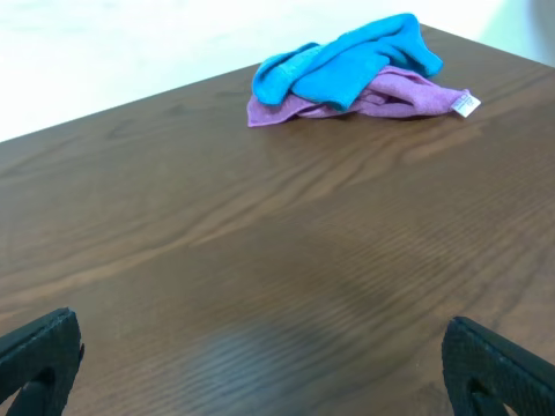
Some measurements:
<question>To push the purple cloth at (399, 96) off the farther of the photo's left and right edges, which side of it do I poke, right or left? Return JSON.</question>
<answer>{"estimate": "right"}</answer>
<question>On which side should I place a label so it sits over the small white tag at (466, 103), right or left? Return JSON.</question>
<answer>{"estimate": "right"}</answer>
